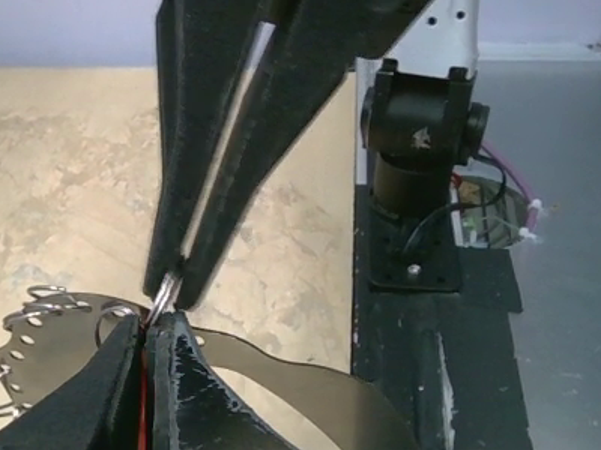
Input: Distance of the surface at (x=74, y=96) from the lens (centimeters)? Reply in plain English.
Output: Estimated at 74.2 centimeters.
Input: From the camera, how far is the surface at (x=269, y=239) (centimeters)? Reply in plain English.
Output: I'd say 58.0 centimeters.
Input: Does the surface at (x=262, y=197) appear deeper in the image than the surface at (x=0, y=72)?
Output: no
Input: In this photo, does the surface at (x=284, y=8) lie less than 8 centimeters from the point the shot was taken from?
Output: no
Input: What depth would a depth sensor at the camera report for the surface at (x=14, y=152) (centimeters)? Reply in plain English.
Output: 66.7 centimeters from the camera.
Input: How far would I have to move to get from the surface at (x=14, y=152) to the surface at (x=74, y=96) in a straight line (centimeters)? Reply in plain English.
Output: The distance is about 11.4 centimeters.
